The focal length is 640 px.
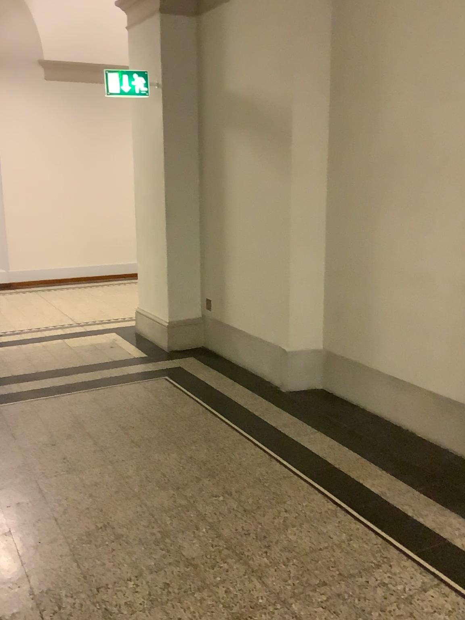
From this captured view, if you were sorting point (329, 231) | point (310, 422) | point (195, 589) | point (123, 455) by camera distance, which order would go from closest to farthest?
point (195, 589), point (123, 455), point (310, 422), point (329, 231)

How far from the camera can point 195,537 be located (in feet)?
9.12

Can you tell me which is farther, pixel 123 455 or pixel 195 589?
pixel 123 455

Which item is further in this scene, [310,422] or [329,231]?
[329,231]

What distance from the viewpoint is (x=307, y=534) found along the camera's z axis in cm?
281

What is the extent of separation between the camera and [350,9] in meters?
4.01

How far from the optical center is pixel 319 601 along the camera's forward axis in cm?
237

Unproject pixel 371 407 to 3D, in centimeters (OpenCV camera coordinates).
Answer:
(91, 64, 424)

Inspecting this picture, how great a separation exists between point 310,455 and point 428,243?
1358mm

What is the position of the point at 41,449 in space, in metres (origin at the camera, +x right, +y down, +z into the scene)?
(-1.08, 0.79, 3.63)

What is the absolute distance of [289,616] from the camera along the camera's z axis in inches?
90.1

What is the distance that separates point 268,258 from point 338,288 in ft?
1.82

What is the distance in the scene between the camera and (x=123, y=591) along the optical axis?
7.93 ft

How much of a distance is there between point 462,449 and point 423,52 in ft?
7.12

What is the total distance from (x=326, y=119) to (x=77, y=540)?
3.05 meters

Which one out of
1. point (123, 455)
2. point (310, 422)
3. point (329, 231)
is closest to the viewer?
point (123, 455)

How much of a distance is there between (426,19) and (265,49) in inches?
50.3

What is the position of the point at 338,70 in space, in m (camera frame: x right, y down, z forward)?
(0.69, -1.56, 4.19)

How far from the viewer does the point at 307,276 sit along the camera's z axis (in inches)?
179

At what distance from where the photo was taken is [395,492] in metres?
3.16

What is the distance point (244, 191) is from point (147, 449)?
7.16 ft

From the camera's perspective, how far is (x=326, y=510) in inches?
118

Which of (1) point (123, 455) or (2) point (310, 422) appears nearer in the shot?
(1) point (123, 455)
